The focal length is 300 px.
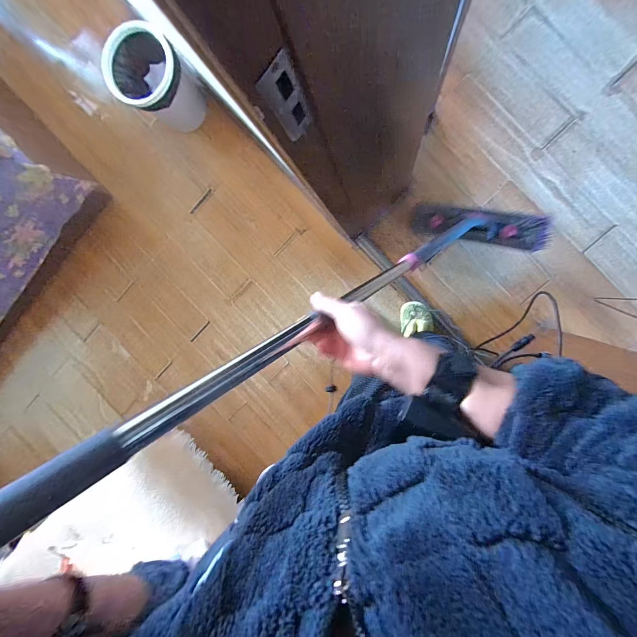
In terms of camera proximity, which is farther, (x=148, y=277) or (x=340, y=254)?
(x=148, y=277)

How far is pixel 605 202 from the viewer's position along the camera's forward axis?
116.5 cm

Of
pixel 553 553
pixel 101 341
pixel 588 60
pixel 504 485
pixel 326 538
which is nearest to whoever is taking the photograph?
pixel 553 553

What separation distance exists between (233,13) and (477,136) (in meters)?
0.961

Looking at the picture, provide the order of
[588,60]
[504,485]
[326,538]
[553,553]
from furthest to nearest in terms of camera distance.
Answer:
[588,60] > [326,538] > [504,485] > [553,553]

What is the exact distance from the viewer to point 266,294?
1.418m

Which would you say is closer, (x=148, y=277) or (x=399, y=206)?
(x=399, y=206)

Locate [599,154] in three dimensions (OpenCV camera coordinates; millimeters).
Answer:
(1101, -643, 1143)

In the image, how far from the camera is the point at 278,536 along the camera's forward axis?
192 millimetres

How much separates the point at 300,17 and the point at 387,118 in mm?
397

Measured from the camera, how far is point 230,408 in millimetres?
1533

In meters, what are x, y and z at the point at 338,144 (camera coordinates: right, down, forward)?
(0.077, -0.657, 1.141)

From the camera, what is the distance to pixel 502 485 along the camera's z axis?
0.151 metres

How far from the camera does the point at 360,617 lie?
129 mm

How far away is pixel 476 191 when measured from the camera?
120.1 cm

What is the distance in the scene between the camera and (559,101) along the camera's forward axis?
1.130 m

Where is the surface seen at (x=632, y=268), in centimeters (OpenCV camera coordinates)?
(127.0, -20.3, 118.0)

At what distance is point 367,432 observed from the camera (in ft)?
0.977

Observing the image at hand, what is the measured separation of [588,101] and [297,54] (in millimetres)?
1103

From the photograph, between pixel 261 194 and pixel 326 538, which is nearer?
pixel 326 538

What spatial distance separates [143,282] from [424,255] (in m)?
1.343

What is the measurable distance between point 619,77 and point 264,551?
183.3 cm

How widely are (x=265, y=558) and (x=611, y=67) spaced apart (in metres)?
1.825
